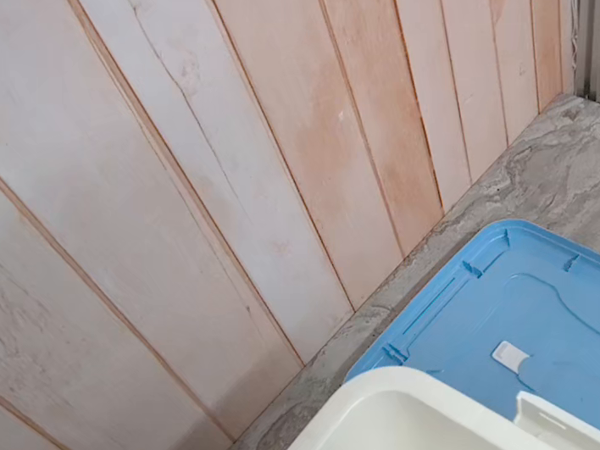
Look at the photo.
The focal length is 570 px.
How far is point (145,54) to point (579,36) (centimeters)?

approx. 50.5 centimetres

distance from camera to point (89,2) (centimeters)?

approx. 33.6 centimetres

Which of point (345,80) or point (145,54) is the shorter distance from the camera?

point (145,54)

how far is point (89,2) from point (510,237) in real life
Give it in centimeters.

approx. 36.3 centimetres

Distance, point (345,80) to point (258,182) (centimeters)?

approx. 9.9 centimetres

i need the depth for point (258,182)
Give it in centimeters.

approx. 42.9 centimetres

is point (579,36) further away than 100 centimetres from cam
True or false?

false

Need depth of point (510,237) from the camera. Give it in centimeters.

approx. 51.8 centimetres

